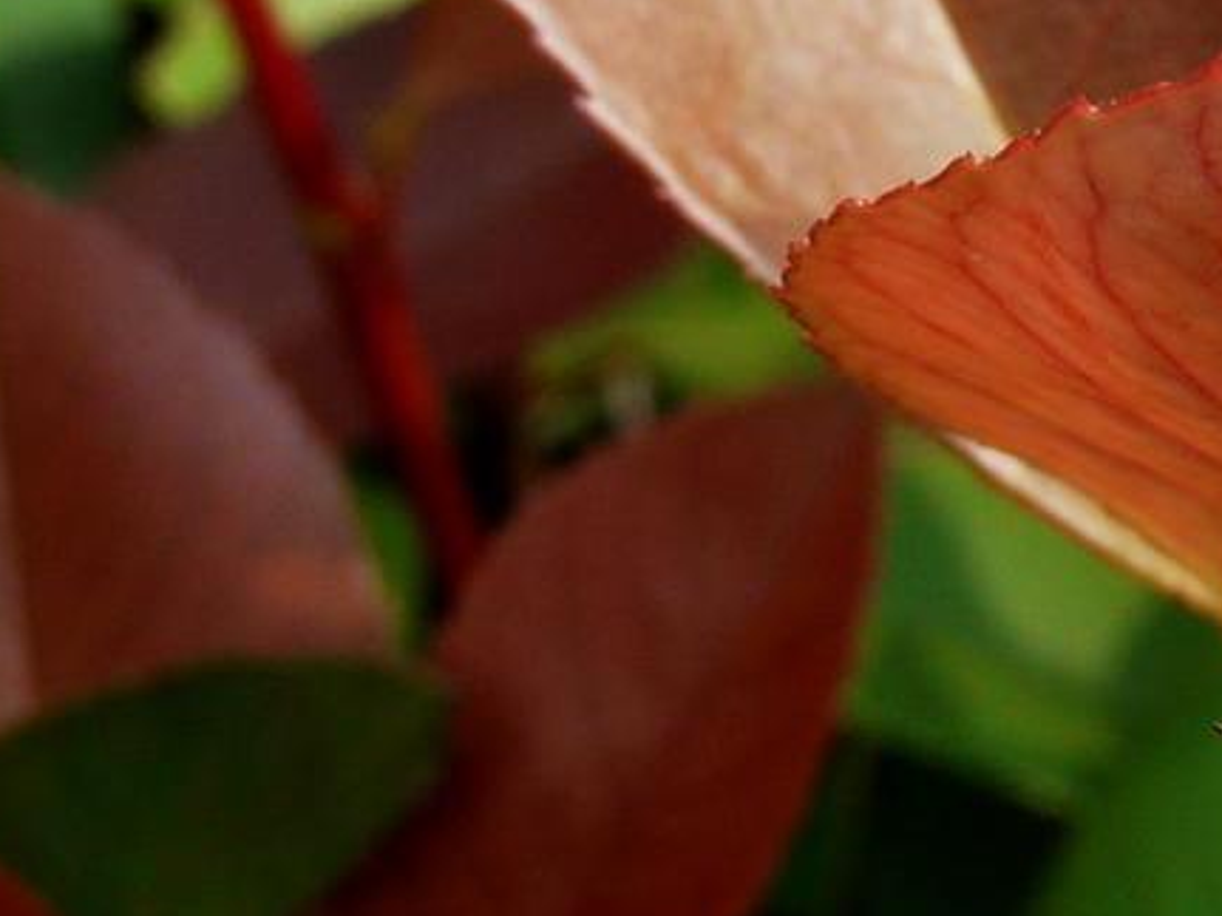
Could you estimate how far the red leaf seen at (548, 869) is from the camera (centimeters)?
23.6 centimeters.
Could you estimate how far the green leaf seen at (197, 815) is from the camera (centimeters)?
23.6 centimeters.
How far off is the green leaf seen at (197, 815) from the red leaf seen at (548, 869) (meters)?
Best guess: 0.017 meters.
